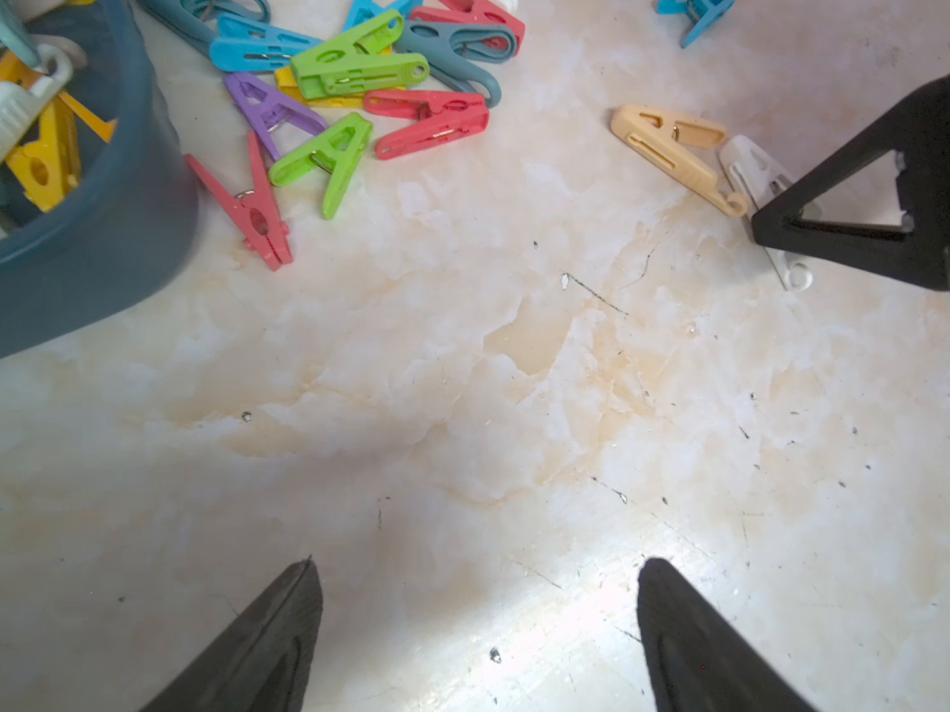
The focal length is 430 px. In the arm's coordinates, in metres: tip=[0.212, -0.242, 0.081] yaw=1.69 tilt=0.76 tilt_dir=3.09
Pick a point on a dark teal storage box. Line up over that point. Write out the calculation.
Dark teal storage box: at (97, 251)
Where the gripper would land: (440, 546)
Error right in the image ≈ -0.104 m
Error up in the image ≈ 0.081 m
Image right, in the arm's axes = (cos(yaw), sin(yaw)) = (cos(1.69), sin(1.69)) = (-0.119, 0.993)
Image up, in the arm's axes = (-sin(yaw), cos(yaw)) = (-0.993, -0.119)
Move = error right · image right + error up · image up = -0.104 · (-0.119, 0.993) + 0.081 · (-0.993, -0.119) = (-0.068, -0.113) m
Goal = tip + move = (0.212, -0.242) + (-0.068, -0.113) = (0.144, -0.355) m
Length of the move = √((-0.068)² + (-0.113)²) = 0.132 m
Already lined up (within 0.02 m)? 0.132 ≥ 0.02, so no
